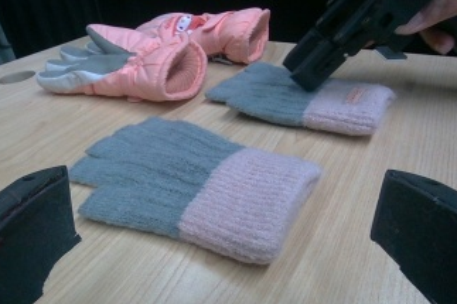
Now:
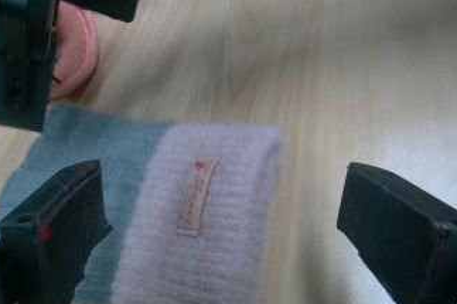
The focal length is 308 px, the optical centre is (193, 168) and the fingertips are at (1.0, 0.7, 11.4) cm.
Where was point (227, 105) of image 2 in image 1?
[290, 144]
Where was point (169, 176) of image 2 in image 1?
[234, 172]
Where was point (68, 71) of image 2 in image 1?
[176, 88]
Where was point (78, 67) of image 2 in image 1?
[184, 89]
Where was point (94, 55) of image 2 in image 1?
[197, 87]
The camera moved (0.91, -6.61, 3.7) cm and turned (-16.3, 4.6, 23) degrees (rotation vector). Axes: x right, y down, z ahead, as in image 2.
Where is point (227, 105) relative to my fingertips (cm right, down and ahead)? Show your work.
In image 1: (290, 144)
Lens distortion: small
With the camera's turn undone = (290, 144) rotated by (16.3, -4.6, -23) degrees = (235, 21)
Shift in y = 21 - 105 = -84 px
Pixels from centre = 21 - 168 = -147 px
Depth = (focal length * move down - pixels from centre * move ahead) / shift = (308 * (-6.61) - (-147) * 3.7) / (-84) = (-2035.88 - (-543.9)) / (-84) = -1491.98 / (-84) = 17.8 cm
Right of the camera = (x - centre x) * depth / focal length = (227 - 193) * 17.8 / 308 = 2.0 cm
Down from the camera = (y - centre y) * depth / focal length = (105 - 168) * 17.8 / 308 = -3.6 cm
Offset = (right, down, depth) - fingertips = (2.0, -3.6, 17.8) - (1.0, 0.7, 11.4) = (1.0, -4.3, 6.4) cm
Between the fingers? no
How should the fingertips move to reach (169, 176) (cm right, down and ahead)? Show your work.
In image 1: (234, 172)
Lens distortion: small
With the camera's turn undone = (234, 172) rotated by (16.3, -4.6, -23) degrees = (191, 73)
Shift in y = 73 - 176 = -103 px
Pixels from centre = 73 - 168 = -95 px
Depth = (focal length * move down - pixels from centre * move ahead) / shift = (308 * (-6.61) - (-95) * 3.7) / (-103) = (-2035.88 - (-351.5)) / (-103) = -1684.38 / (-103) = 16.4 cm
Right of the camera = (x - centre x) * depth / focal length = (169 - 193) * 16.4 / 308 = -1.3 cm
Down from the camera = (y - centre y) * depth / focal length = (176 - 168) * 16.4 / 308 = 0.4 cm
Offset = (right, down, depth) - fingertips = (-1.3, 0.4, 16.4) - (1.0, 0.7, 11.4) = (-2.3, -0.3, 5.0) cm
Between the fingers? no
